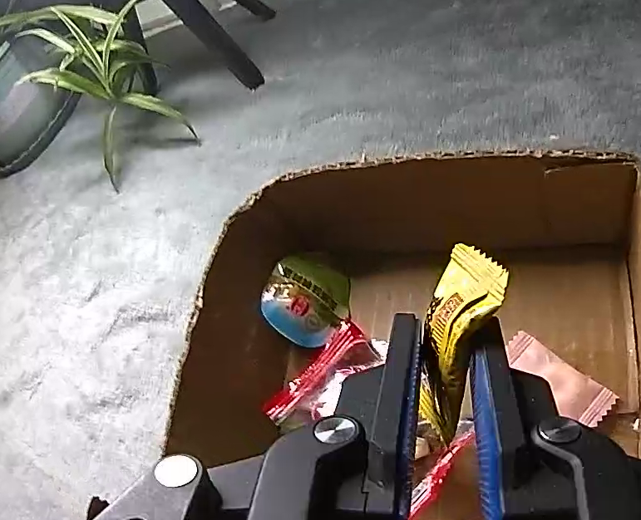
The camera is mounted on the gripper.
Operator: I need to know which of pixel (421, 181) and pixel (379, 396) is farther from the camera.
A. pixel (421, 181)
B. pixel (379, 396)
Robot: A
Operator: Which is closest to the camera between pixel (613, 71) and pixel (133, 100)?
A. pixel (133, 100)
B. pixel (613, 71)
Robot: B
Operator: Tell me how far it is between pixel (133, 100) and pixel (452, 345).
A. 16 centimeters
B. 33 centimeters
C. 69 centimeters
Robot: B
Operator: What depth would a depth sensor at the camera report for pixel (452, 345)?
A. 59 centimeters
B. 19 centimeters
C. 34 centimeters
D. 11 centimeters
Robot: D
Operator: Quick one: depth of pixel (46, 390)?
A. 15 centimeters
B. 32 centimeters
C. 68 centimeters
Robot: B
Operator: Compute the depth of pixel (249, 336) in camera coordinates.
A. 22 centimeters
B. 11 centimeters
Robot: A
